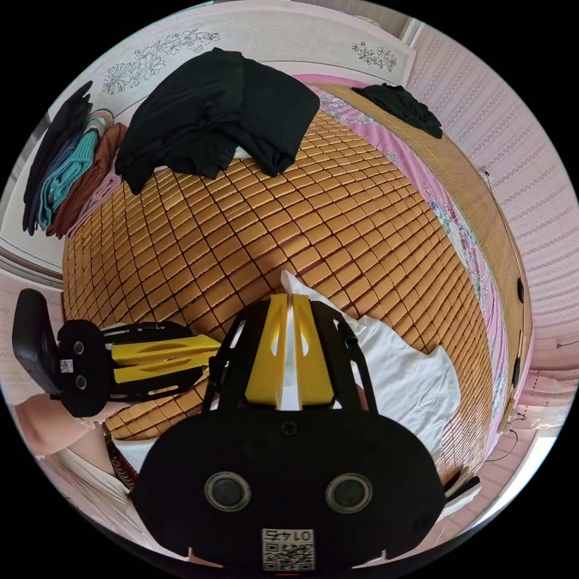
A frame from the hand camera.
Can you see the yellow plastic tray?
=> No.
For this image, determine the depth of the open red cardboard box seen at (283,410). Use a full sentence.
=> This image doesn't seem to have an open red cardboard box in it.
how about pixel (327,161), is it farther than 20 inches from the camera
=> No.
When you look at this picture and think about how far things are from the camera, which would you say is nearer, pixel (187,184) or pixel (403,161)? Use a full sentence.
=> In the comparison between pixel (187,184) and pixel (403,161), the closer to the camera is pixel (187,184).
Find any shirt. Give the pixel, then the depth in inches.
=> (411,380), 8.4 inches
